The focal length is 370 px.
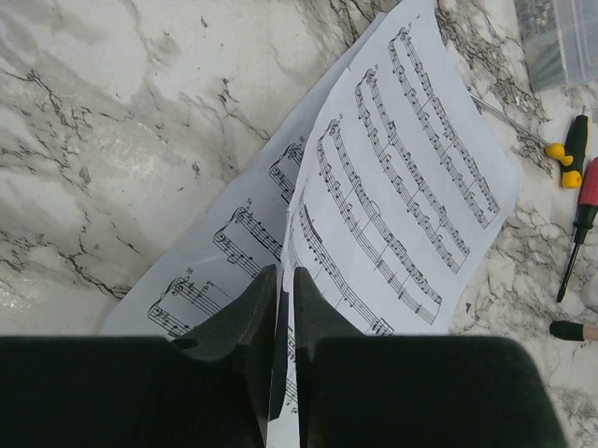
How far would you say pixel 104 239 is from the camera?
0.607 feet

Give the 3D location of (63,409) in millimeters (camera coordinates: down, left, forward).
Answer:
(16, 21, 32)

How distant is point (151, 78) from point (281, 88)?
0.248 ft

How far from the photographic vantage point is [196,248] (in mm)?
204

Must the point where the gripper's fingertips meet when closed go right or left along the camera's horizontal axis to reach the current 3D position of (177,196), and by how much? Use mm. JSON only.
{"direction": "left", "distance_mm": 62}

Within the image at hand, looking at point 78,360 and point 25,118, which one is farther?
point 25,118

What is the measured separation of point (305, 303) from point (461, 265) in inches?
9.80

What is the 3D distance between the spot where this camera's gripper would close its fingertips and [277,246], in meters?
0.08

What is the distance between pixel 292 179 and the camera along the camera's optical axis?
0.23 meters

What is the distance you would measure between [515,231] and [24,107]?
37.9cm

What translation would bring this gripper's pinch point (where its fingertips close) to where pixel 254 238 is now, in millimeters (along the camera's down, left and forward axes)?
(-13, 22, 72)

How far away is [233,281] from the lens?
218 millimetres

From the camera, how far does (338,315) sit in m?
0.10

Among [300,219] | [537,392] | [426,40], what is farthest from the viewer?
[426,40]

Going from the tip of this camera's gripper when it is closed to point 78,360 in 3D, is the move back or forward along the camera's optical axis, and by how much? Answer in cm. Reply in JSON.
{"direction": "back", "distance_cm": 11.5}

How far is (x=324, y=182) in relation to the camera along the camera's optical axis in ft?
0.76

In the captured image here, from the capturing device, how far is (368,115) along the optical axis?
0.25m

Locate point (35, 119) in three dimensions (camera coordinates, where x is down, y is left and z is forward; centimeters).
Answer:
(-5.1, 12.5, 16.9)

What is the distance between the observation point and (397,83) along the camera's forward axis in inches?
10.42

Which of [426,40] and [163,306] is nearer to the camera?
[163,306]

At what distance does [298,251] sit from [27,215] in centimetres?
13.8

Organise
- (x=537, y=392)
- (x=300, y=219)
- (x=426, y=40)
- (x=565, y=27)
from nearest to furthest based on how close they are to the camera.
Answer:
(x=537, y=392), (x=300, y=219), (x=426, y=40), (x=565, y=27)

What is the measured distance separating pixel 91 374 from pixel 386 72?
0.871ft

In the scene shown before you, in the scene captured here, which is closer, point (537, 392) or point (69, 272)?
point (537, 392)

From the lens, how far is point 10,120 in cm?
16.5

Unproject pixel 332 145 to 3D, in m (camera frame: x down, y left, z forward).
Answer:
(-0.053, -0.019, 0.232)

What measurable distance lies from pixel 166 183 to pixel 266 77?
8.8cm
